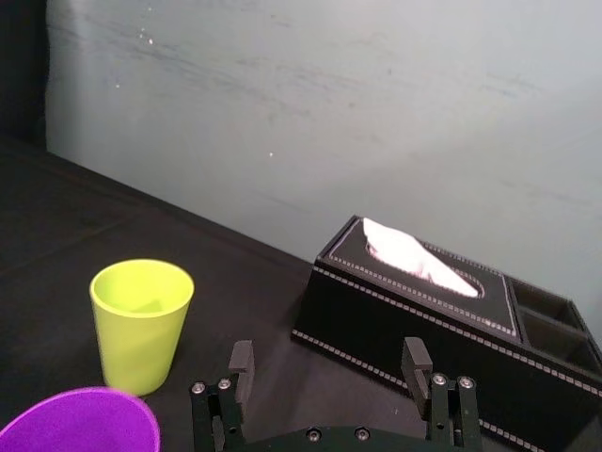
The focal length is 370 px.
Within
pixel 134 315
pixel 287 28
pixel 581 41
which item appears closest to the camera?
pixel 134 315

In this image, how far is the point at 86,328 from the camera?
0.307m

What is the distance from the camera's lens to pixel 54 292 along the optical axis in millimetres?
333

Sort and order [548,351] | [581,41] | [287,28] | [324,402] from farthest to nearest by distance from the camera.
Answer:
[287,28], [581,41], [548,351], [324,402]

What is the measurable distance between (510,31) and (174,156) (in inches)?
26.60

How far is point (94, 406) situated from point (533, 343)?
0.345m

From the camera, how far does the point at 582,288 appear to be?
24.89 inches

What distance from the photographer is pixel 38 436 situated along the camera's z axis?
16.5cm

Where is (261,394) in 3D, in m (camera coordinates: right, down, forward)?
(-0.034, 0.129, 0.294)

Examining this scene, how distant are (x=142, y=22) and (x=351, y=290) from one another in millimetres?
745

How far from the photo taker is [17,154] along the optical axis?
0.552 metres

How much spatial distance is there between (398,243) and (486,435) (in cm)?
17.8

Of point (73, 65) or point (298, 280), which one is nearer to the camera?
point (298, 280)

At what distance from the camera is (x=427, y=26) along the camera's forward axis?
57.8cm

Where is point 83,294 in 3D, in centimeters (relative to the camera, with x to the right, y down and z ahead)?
(-20.5, 5.8, 34.0)

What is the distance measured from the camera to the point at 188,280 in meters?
0.265

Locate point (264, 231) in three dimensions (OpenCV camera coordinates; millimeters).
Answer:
(-87, -2, 810)

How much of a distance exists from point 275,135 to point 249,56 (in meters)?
0.152

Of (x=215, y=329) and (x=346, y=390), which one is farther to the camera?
(x=215, y=329)

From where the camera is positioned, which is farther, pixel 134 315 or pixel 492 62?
pixel 492 62

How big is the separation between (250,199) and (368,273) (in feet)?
1.721

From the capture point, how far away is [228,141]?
2.522 ft

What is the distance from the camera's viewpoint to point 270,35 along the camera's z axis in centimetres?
66.9
